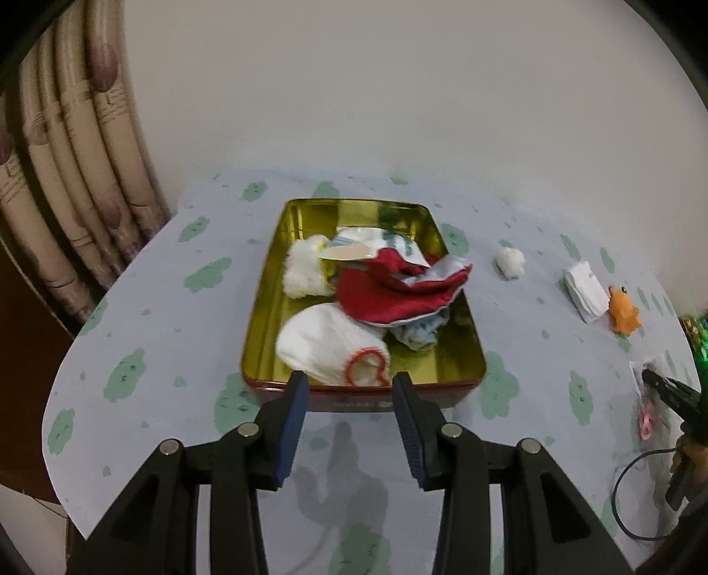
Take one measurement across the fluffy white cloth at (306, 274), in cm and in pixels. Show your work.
Physical span ≈ 5.4 cm
Endpoints: (305, 239), (308, 295)
Span in pixels = √((308 − 305)² + (295 − 239)²) = 56 px
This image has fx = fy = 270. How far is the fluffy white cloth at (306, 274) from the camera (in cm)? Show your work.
Depth = focal length × physical span / span in pixels = 270 × 5.4 / 56 = 26.0 cm
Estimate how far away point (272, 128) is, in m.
0.417
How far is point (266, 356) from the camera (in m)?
0.217
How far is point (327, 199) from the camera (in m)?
0.317
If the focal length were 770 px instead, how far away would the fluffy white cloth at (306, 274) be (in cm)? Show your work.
Depth = focal length × physical span / span in pixels = 770 × 5.4 / 56 = 74.2 cm
